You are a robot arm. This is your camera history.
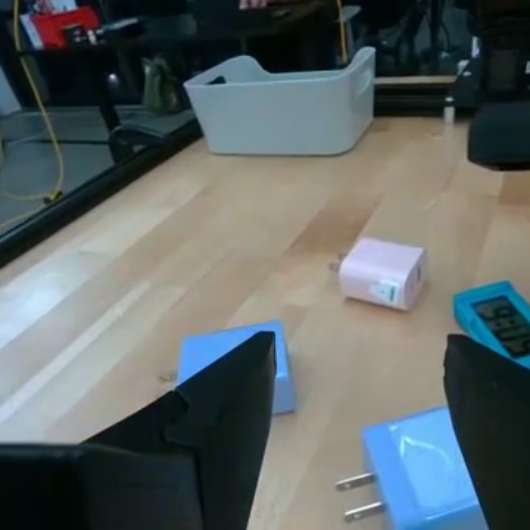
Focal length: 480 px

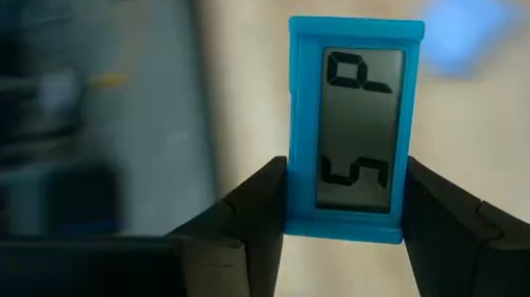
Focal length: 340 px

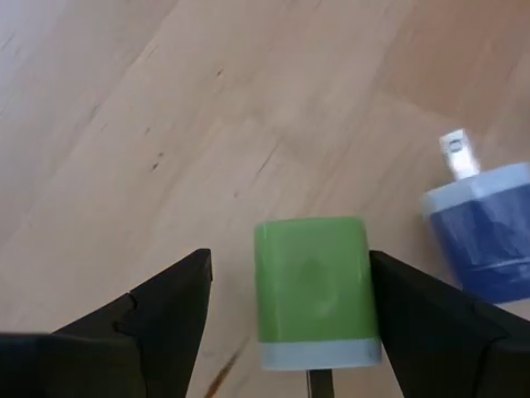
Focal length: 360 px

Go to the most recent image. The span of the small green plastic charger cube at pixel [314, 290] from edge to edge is 0.030 m.
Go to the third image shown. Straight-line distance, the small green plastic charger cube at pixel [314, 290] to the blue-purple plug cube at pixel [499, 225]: 0.054 m.
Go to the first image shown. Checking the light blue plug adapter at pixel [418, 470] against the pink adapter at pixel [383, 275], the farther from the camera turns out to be the pink adapter.
